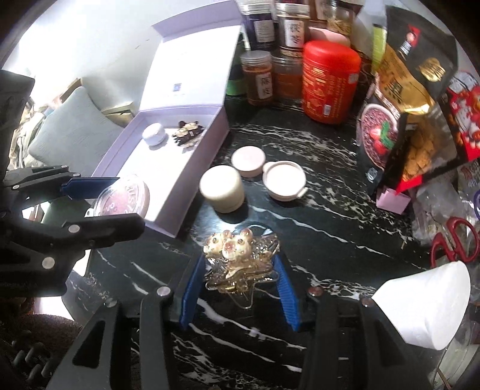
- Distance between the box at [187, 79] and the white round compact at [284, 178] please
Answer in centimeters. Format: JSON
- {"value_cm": 27.3}
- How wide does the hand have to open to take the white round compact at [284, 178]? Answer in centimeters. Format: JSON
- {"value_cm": 6.0}
